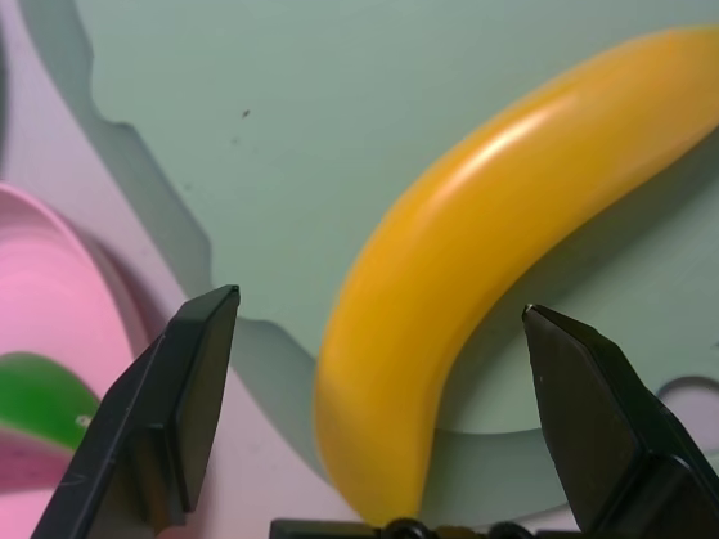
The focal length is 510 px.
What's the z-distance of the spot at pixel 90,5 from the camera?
23 centimetres
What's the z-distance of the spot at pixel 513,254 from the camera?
13 centimetres
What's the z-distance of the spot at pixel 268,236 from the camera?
19 centimetres
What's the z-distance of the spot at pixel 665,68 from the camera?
12 centimetres
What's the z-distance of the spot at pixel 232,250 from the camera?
20 centimetres
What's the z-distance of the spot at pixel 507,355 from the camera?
16 centimetres
